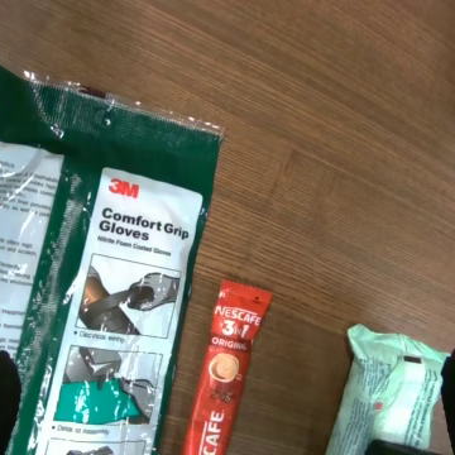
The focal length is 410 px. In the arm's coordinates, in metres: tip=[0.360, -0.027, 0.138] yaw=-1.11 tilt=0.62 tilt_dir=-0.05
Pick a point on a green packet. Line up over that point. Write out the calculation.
Green packet: pixel (71, 202)
Spot straight below the gripper: (147, 307)
Gap right in the picture ~ -0.041 m
Gap up in the picture ~ 0.055 m
Picture right, in the arm's axes = (cos(yaw), sin(yaw)) = (cos(-1.11), sin(-1.11)) = (0.445, -0.896)
Picture up, in the arm's axes = (-sin(yaw), cos(yaw)) = (0.896, 0.445)
Move = gap right * picture right + gap up * picture up = -0.041 * (0.445, -0.896) + 0.055 * (0.896, 0.445) = (0.031, 0.061) m
Target = tip + move = (0.360, -0.027) + (0.031, 0.061) = (0.391, 0.034) m
Distance to move = sqrt(0.031**2 + 0.061**2) = 0.068 m
Lined up before moving (within 0.02 m)? 0.068 >= 0.02, so no
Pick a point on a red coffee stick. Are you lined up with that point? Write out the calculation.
Red coffee stick: pixel (242, 303)
Spot straight below the gripper: (147, 307)
Gap right in the picture ~ 0.057 m
Gap up in the picture ~ 0.001 m
Picture right, in the arm's axes = (cos(yaw), sin(yaw)) = (cos(-1.11), sin(-1.11)) = (0.445, -0.896)
Picture up, in the arm's axes = (-sin(yaw), cos(yaw)) = (0.896, 0.445)
Move = gap right * picture right + gap up * picture up = 0.057 * (0.445, -0.896) + 0.001 * (0.896, 0.445) = (0.026, -0.051) m
Target = tip + move = (0.360, -0.027) + (0.026, -0.051) = (0.386, -0.078) m
Distance to move = sqrt(0.026**2 + (-0.051)**2) = 0.057 m
Lined up (within 0.02 m)? 0.057 >= 0.02, so no
